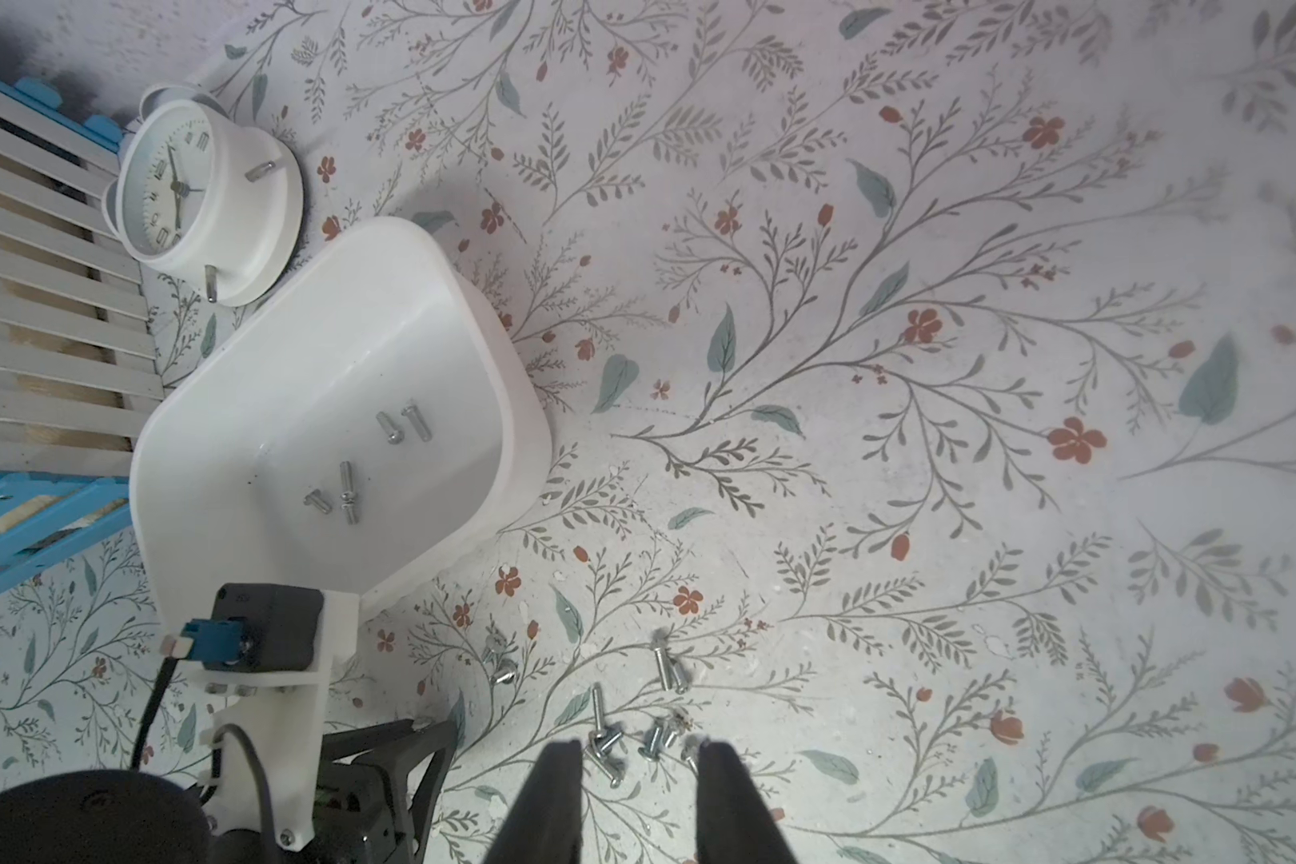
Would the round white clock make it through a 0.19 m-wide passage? Yep
